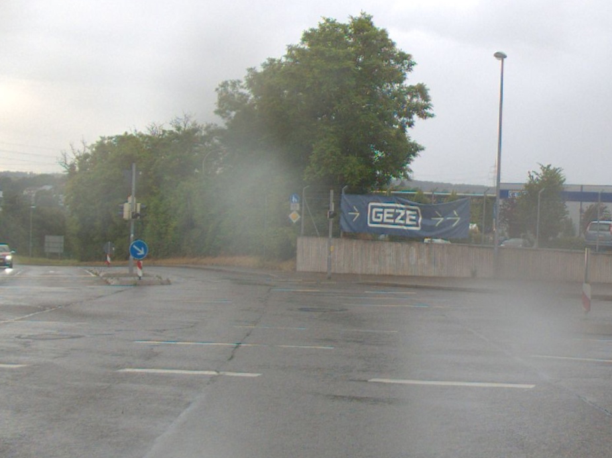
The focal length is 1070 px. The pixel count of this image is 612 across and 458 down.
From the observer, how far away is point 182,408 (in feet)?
31.9

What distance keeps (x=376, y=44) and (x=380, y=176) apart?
5.93 metres

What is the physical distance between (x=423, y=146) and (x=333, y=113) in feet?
23.1

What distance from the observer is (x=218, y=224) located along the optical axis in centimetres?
7105

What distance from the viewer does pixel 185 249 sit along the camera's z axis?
7802cm

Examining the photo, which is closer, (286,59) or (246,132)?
(286,59)

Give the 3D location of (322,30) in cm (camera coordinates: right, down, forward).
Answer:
(76, -851, 4812)

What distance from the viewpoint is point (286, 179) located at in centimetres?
5366

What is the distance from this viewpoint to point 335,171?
52184 mm

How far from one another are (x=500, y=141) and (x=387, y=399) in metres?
29.8

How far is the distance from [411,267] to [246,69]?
19.8 meters

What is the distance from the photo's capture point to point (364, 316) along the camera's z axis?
70.5ft

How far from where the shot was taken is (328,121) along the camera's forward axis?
49.7 m

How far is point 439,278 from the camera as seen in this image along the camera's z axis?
39.0 m

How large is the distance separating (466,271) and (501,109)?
602cm

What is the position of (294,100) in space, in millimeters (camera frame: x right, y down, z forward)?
(-497, -5742, 50312)

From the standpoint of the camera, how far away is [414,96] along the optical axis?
50.1 meters

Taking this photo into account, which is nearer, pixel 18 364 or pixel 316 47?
pixel 18 364

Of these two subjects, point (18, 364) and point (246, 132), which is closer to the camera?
point (18, 364)

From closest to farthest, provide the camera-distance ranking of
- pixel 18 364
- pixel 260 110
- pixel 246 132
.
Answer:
pixel 18 364
pixel 260 110
pixel 246 132

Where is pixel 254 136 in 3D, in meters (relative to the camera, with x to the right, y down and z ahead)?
(-2.93, -5.04, 61.87)

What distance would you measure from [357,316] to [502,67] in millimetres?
19580

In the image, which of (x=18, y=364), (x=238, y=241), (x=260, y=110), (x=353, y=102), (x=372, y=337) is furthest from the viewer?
(x=238, y=241)
